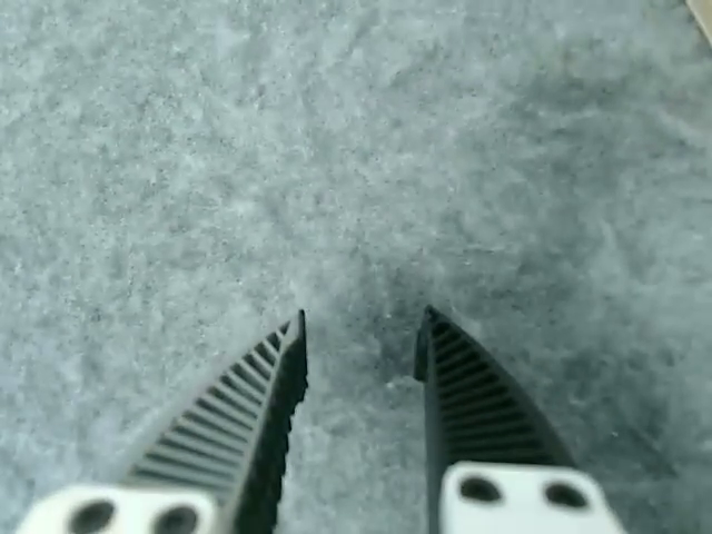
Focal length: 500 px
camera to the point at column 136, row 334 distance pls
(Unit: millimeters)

164 mm

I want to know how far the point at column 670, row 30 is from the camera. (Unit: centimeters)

14.2 cm

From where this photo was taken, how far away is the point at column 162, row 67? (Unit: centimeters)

18.1 cm

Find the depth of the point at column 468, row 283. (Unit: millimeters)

142 mm

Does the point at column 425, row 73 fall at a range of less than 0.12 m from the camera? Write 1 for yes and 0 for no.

0

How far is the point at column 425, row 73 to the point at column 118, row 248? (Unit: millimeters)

117 mm

